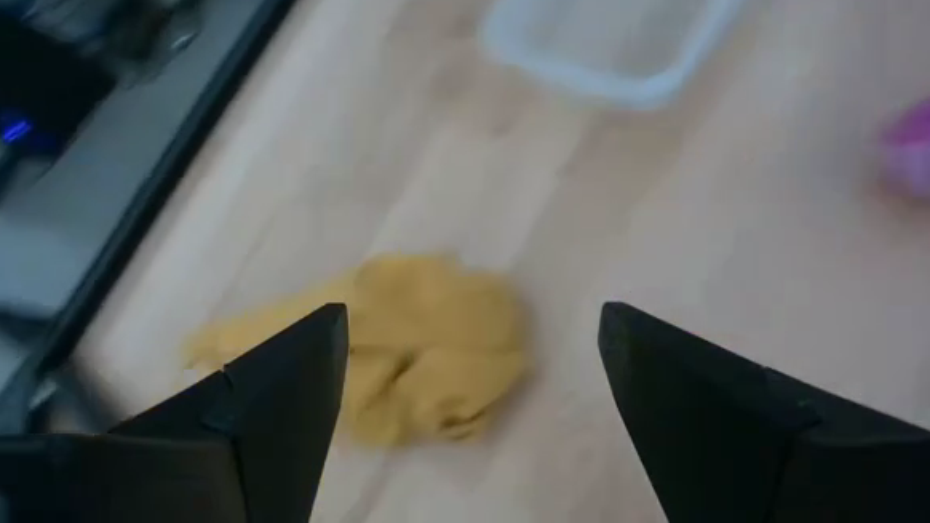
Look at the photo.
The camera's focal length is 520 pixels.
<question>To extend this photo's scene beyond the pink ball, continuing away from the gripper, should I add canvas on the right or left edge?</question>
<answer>right</answer>
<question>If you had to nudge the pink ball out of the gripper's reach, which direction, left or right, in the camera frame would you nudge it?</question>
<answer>right</answer>
